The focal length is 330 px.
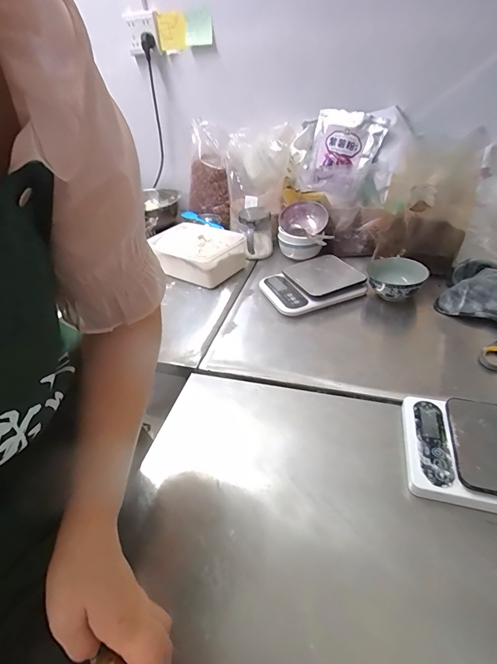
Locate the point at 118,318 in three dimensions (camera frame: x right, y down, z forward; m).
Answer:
(-0.120, -0.012, 0.306)

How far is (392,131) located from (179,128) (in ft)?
1.969

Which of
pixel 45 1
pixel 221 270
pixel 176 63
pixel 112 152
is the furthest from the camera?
pixel 176 63

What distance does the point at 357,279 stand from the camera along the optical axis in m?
0.683

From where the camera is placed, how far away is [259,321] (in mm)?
655

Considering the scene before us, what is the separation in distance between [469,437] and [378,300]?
342 mm

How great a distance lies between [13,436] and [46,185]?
0.159m

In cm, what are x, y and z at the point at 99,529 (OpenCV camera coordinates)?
(-12.6, 16.8, 28.2)

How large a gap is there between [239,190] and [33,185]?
0.757m

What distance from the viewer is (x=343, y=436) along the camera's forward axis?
1.468 ft

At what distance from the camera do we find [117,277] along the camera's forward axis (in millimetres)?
282

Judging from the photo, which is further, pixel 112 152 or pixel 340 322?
pixel 340 322

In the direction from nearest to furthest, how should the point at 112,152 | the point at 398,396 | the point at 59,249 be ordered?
the point at 112,152
the point at 59,249
the point at 398,396

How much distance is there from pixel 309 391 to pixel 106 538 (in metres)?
0.326

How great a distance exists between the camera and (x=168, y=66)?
95.3cm

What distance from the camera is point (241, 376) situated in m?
0.546

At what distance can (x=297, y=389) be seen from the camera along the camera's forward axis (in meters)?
0.519

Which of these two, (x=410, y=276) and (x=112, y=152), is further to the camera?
(x=410, y=276)

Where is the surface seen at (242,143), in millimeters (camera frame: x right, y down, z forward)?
(-15, -470, 830)

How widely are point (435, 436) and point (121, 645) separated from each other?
1.249ft

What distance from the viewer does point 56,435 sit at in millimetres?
298

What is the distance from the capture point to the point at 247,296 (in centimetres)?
73.7

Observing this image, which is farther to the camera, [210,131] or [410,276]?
[210,131]
